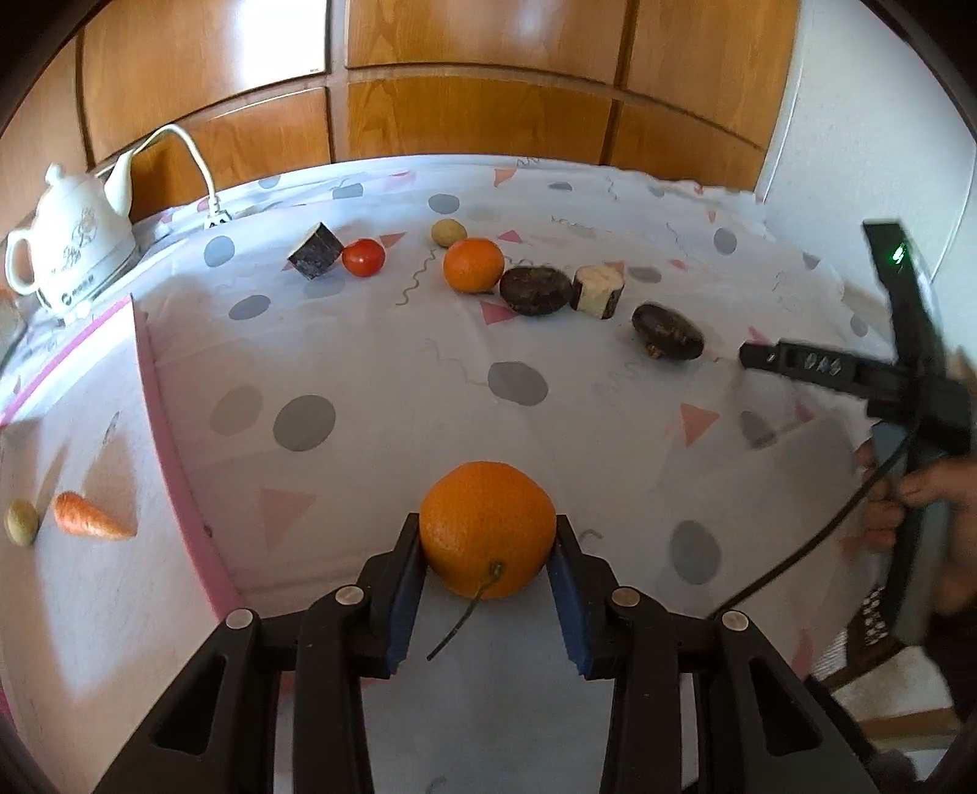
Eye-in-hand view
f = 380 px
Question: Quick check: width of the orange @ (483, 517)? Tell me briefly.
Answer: 3.8 centimetres or so.

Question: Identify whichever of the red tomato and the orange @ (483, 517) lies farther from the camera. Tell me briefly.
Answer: The red tomato is more distant.

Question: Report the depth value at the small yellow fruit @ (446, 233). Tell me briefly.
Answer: About 26.4 centimetres from the camera.

